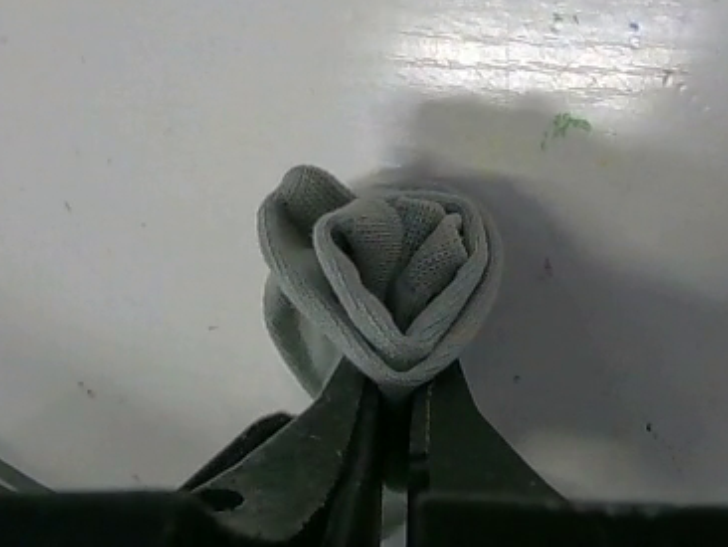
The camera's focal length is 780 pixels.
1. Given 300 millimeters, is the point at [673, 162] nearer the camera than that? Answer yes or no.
Yes.
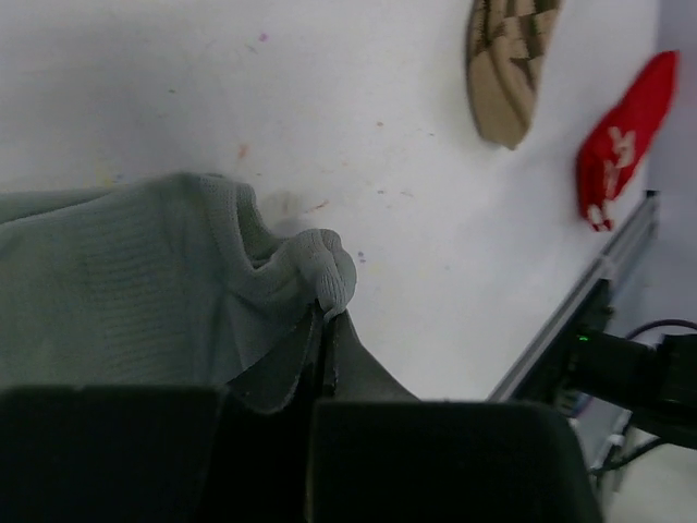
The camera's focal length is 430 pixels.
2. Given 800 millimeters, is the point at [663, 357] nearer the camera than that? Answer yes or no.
Yes.
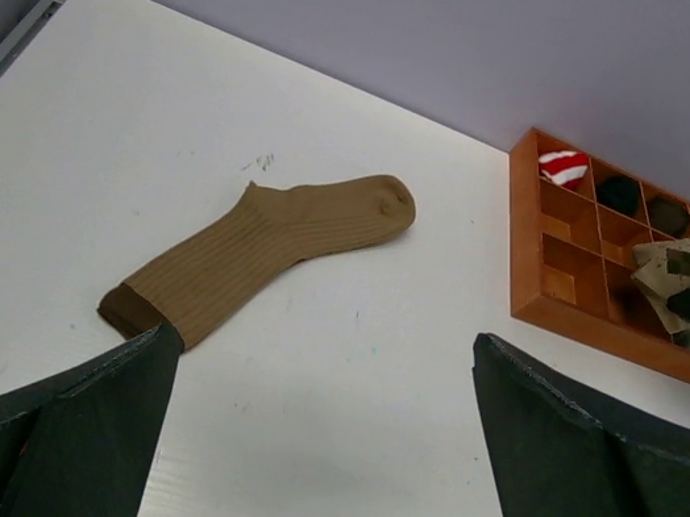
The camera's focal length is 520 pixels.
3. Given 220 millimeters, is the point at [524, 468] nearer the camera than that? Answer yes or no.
Yes.
